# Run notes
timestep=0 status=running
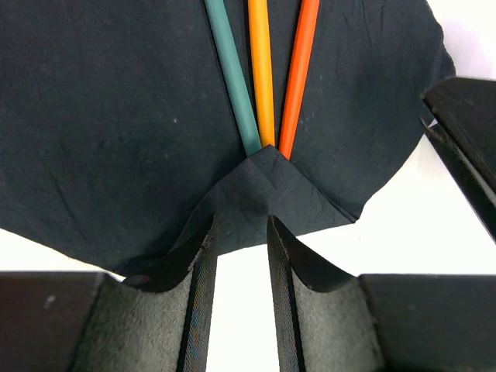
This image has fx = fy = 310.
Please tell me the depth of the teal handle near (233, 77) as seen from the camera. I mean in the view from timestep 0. The teal handle near (233, 77) sits 12.8 cm from the camera.
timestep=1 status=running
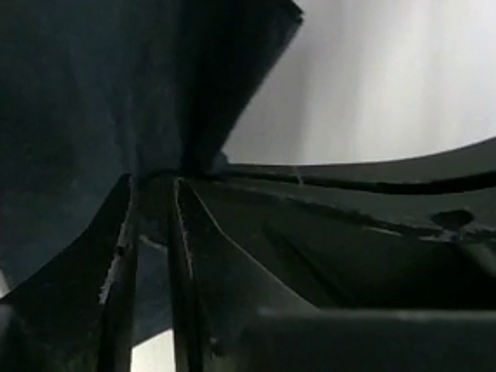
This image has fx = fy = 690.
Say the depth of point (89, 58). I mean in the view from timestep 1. Relative to the camera, point (89, 58) sits at a depth of 16.0 cm.
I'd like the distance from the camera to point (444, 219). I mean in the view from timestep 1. Relative to the camera, point (444, 219) sits at a depth of 17.3 cm.
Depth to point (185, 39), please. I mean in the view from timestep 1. Point (185, 39) sits 18.0 cm from the camera.
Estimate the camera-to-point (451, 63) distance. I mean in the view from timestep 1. The camera sees point (451, 63) at a depth of 30.8 cm.
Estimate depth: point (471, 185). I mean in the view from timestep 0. The distance from the camera to point (471, 185) is 17.7 cm.
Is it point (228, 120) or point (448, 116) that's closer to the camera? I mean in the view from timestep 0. Of point (228, 120) and point (448, 116), the lower depth value goes to point (448, 116).
